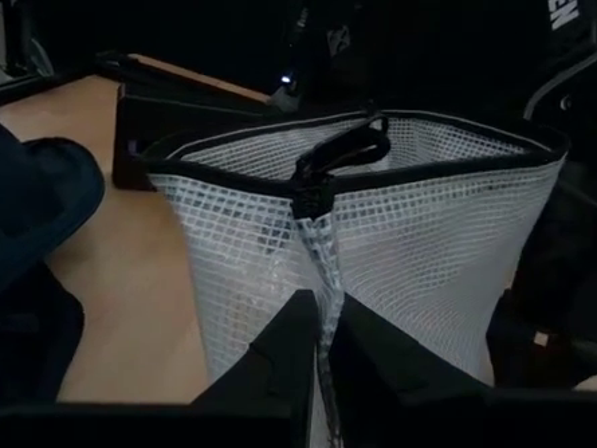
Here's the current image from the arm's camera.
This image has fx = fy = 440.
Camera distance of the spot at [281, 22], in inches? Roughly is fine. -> About 54in
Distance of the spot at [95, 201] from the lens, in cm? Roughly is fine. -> About 32cm
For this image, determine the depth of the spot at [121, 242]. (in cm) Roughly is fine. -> About 39cm
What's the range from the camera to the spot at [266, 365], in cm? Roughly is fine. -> About 7cm
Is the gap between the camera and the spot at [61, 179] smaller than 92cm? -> Yes
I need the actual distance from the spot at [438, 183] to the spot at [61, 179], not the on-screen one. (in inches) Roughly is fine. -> About 14in
